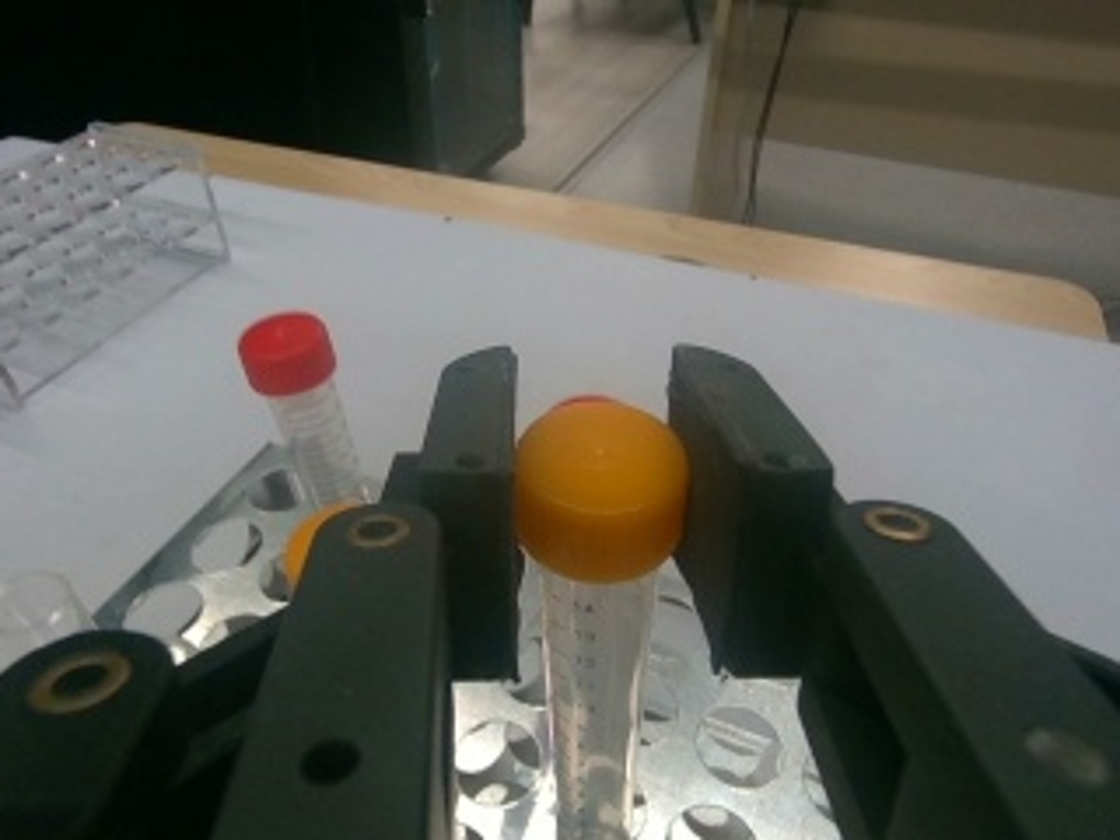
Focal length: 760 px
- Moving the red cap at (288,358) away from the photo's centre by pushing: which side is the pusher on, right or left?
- right
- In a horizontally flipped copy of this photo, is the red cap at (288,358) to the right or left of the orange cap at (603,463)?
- right
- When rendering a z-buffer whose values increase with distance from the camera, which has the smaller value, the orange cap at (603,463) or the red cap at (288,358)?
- the orange cap
